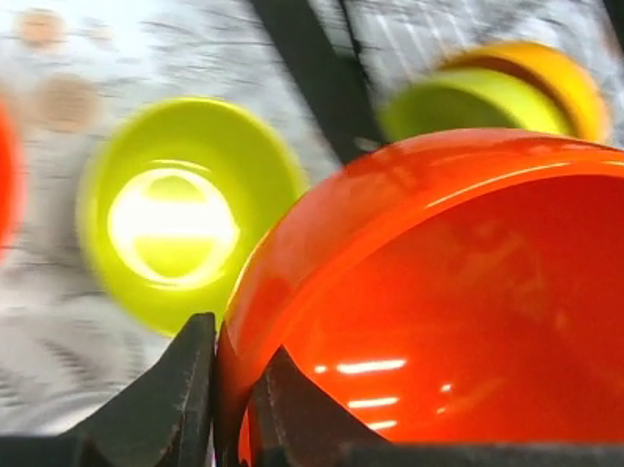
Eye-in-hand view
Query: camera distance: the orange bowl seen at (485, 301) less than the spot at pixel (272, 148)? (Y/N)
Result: Y
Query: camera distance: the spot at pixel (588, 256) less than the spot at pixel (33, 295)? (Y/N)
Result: Y
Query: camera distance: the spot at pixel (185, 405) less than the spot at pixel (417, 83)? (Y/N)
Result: Y
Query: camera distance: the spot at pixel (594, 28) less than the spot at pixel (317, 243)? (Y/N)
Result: N
